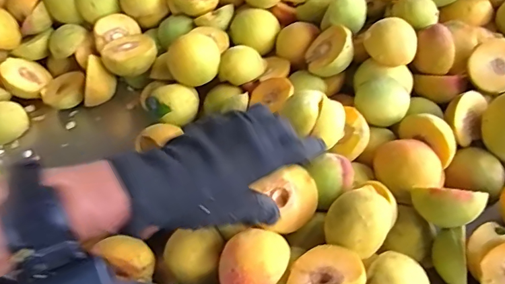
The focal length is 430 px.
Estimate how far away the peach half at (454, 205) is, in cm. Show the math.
Edge pixels: (411, 202), (487, 203)
Physical size ≈ 6.4 cm
Size in the image = √((487 − 411)² + (203 − 202)²) = 76 px
Depth = focal length × physical size / size in the image = 430 × 6.4 / 76 = 36.2 cm
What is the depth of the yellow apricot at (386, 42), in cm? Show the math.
Edge pixels: (362, 41), (417, 41)
Physical size ≈ 6.0 cm
Size in the image = 417 − 362 = 55 px
Depth = focal length × physical size / size in the image = 430 × 6.0 / 55 = 46.9 cm
